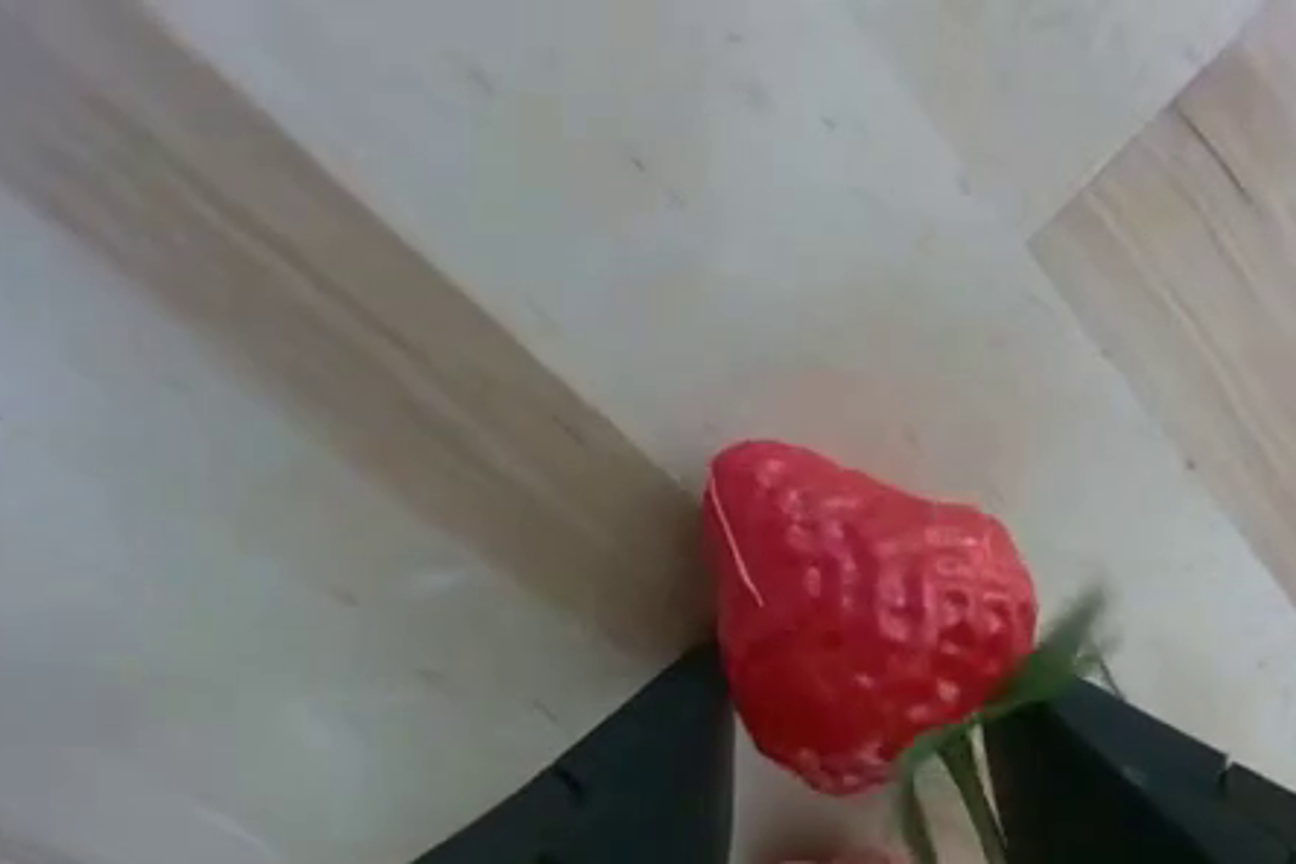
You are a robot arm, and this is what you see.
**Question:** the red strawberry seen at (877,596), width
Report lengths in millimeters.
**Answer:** Just about 28 millimeters.

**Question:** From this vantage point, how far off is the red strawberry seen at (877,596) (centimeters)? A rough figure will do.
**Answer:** I'd estimate 9 centimeters.

